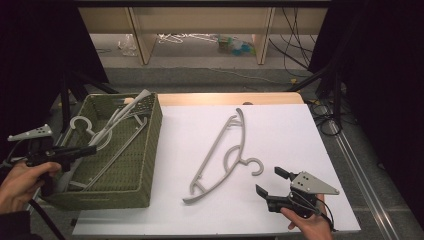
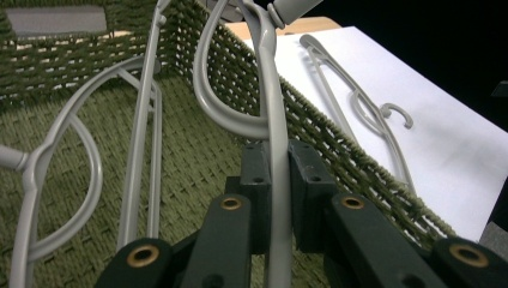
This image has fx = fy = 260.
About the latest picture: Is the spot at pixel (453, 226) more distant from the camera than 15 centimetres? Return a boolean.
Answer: true
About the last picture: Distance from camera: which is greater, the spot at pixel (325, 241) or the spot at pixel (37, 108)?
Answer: spot at pixel (37, 108)
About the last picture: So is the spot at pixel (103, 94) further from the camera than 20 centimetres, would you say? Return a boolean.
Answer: true
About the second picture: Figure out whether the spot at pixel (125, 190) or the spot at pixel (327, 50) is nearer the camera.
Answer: spot at pixel (125, 190)
